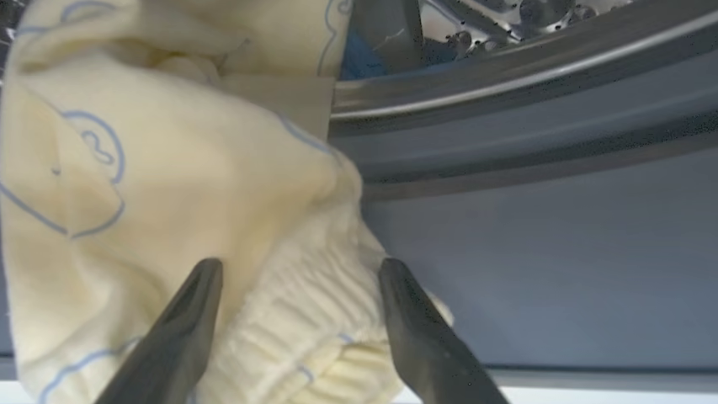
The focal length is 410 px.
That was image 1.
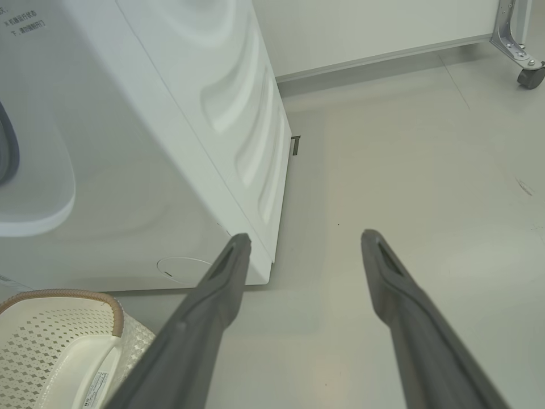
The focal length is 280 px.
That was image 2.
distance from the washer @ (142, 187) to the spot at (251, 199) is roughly 6.2 inches
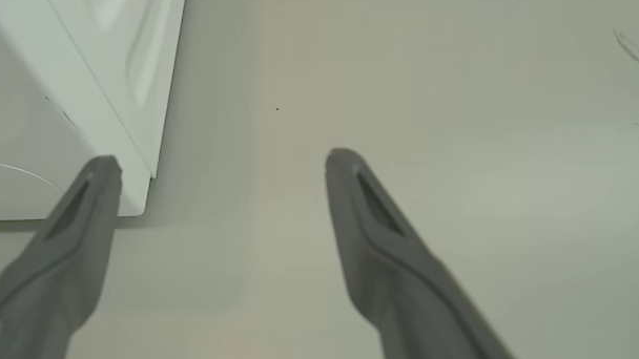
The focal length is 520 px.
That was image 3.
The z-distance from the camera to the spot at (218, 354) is 16.4 inches.
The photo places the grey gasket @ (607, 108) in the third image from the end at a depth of 4.8 inches.
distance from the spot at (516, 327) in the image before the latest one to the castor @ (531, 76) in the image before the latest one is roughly 23.5 inches
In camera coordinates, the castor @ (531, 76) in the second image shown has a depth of 22.5 inches.
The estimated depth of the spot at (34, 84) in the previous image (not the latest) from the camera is 9.0 inches.
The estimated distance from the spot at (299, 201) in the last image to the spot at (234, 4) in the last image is 10.9 inches.
